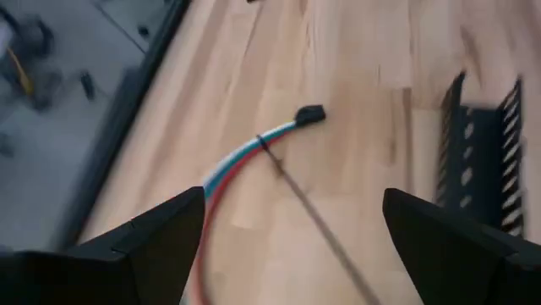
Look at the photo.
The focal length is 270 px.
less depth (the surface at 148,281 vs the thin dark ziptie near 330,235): The surface at 148,281.
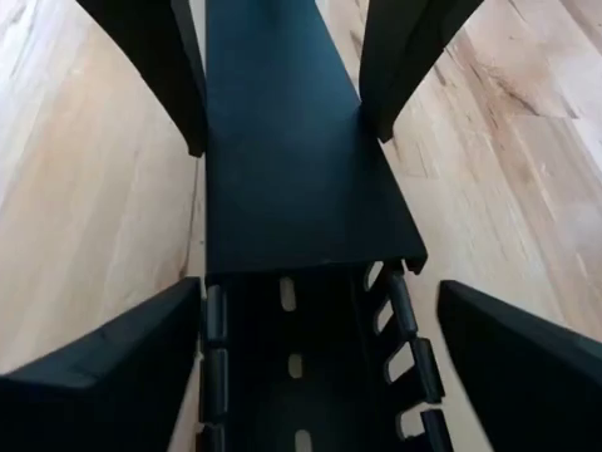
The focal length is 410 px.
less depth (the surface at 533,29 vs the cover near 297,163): The cover near 297,163.
